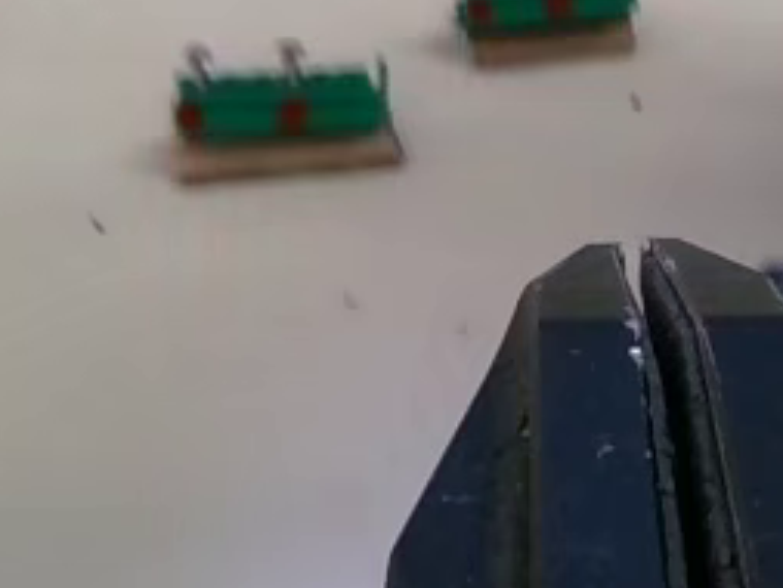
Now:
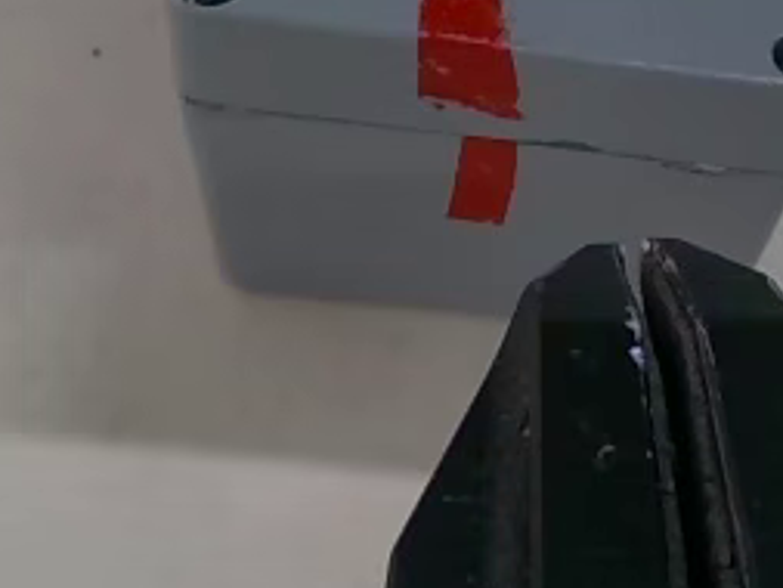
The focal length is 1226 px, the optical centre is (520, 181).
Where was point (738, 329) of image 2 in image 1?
on the gripper
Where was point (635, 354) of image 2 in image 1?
on the gripper
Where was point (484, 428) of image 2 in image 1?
on the gripper
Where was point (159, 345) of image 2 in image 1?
out of view
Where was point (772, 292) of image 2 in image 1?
on the gripper
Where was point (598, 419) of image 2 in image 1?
on the gripper
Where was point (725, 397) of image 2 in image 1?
on the gripper
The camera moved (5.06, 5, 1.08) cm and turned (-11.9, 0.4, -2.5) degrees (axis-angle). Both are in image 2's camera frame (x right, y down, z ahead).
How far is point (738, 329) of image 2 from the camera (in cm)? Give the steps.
Same point in image 1: it moves with the camera, so can't triangulate
Depth by eye ≈ 7.7 cm
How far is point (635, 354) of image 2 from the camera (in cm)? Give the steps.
Same point in image 1: it moves with the camera, so can't triangulate
Depth by eye ≈ 7.7 cm
